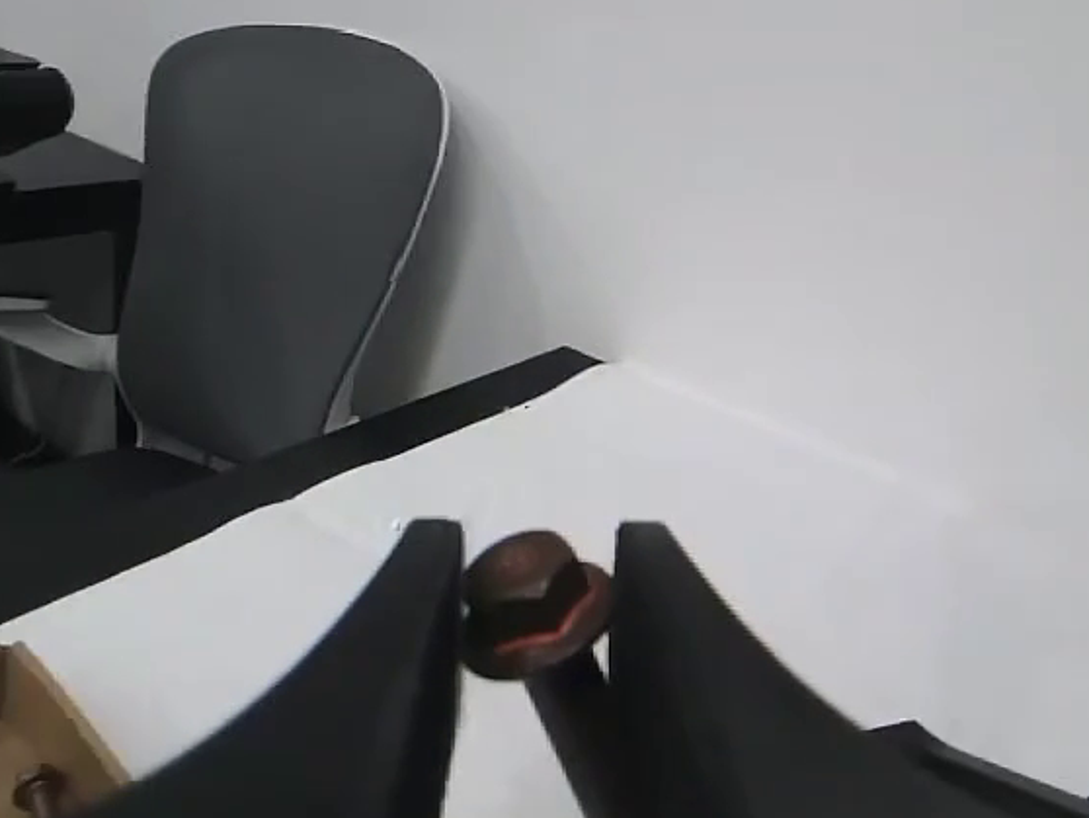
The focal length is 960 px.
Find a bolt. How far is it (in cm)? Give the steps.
Position in the image: (38, 793)
Edges: (23, 774), (58, 809)
Size in the image = √((58 - 23)² + (809 - 774)²) = 49 px
Actual size ≈ 2.1 cm
Depth = focal length · actual size / size in the image = 960 · 2.1 / 49 = 41.1 cm
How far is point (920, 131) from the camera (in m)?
0.727
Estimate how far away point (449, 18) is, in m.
0.982
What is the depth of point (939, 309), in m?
0.745
